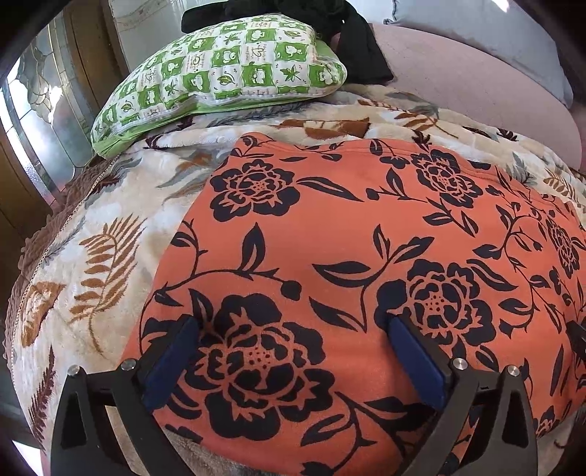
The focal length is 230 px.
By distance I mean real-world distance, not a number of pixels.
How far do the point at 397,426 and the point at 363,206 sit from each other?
142 mm

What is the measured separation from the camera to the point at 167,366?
0.238ft

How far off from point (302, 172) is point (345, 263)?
9.6 cm

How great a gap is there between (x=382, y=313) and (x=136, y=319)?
178 millimetres

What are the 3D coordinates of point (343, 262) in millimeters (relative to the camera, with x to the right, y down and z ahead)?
(31, 7, 131)

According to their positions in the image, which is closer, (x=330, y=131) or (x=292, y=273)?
(x=292, y=273)

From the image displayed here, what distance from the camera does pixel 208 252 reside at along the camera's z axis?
0.142 meters

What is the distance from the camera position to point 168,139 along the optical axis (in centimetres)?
32.8

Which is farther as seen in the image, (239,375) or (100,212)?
(100,212)

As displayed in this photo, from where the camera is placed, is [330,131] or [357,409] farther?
[330,131]

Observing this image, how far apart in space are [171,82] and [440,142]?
17.54 inches

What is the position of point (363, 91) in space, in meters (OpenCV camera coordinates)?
(0.141, -0.316, 0.348)

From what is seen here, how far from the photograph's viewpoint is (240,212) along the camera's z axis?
161 mm

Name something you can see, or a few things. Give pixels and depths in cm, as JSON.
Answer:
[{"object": "leaf-patterned blanket", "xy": [110, 234], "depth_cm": 22.0}]

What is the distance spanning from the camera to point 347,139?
238 mm

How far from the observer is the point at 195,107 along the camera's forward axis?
0.326 metres

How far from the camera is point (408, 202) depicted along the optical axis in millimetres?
158

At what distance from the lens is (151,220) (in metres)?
0.217
